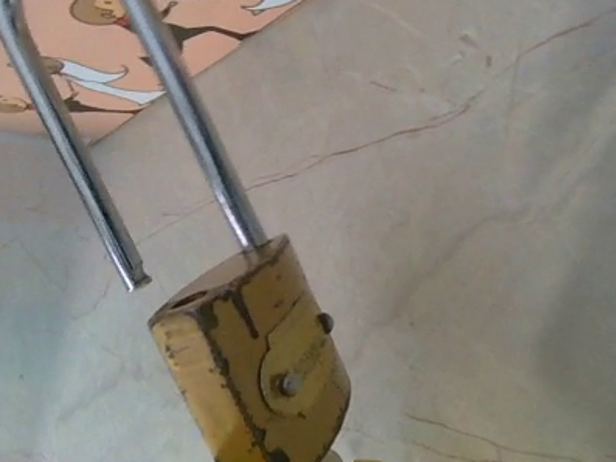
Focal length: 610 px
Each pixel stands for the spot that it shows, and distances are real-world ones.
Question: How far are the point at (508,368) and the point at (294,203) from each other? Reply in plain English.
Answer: I'd say 56 mm.

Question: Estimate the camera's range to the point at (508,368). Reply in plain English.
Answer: Approximately 88 mm.

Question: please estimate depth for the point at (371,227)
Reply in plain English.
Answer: Depth: 109 mm.

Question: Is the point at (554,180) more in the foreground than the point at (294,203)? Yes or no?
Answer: yes

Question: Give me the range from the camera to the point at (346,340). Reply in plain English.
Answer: About 113 mm from the camera.

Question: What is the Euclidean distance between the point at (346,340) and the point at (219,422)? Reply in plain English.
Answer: It's about 46 mm.

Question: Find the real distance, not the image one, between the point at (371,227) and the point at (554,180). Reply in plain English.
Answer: roughly 35 mm

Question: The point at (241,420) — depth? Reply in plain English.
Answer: Roughly 69 mm from the viewpoint.

